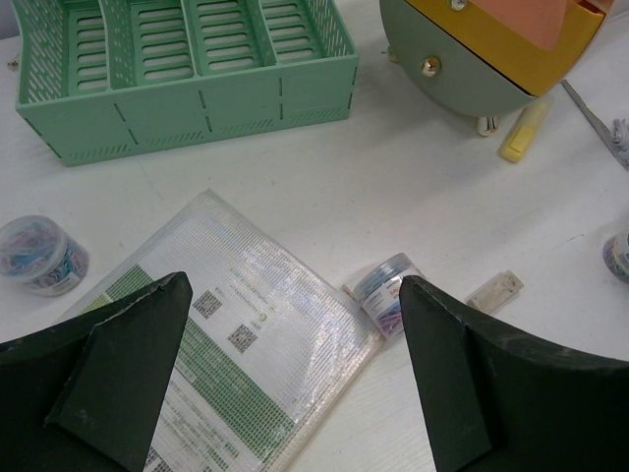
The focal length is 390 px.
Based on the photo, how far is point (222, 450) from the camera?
0.31 metres

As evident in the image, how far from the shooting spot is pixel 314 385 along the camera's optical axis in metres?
0.33

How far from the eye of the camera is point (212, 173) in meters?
0.42

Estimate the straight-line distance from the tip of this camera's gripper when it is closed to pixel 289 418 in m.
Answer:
0.21

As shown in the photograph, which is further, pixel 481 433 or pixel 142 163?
pixel 142 163

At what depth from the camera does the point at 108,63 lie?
375mm

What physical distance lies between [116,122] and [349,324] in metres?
0.30

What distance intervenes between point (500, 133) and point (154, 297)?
1.534 ft

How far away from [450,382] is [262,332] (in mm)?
266

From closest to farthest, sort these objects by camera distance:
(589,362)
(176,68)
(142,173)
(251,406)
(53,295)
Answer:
(589,362) < (251,406) < (53,295) < (142,173) < (176,68)

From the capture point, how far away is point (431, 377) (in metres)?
0.11

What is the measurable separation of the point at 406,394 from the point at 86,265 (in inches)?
12.65

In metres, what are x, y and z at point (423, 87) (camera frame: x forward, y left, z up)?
(0.462, -0.139, 0.183)

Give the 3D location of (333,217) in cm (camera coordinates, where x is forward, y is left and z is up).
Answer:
(40.5, -2.8, 2.3)

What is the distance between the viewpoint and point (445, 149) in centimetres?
44.9

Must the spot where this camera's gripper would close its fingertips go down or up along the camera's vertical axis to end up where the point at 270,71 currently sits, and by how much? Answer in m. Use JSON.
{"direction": "up", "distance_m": 0.180}

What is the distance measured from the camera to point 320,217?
0.41 m

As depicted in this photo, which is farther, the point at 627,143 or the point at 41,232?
the point at 627,143

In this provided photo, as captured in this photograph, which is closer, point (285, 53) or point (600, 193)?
point (600, 193)

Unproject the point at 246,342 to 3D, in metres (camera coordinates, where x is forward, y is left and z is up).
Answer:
(0.344, 0.054, -0.092)

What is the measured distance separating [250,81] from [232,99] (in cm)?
2.9

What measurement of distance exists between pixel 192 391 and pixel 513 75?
0.41 m

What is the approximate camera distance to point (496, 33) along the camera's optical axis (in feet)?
1.15

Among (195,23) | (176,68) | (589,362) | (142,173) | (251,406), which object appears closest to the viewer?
(589,362)

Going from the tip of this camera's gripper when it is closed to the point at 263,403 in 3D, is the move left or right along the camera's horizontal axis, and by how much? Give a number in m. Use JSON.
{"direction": "left", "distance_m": 0.031}

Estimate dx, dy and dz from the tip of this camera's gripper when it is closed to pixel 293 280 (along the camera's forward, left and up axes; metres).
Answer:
(0.221, 0.008, -0.023)

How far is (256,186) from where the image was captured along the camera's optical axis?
0.42 m
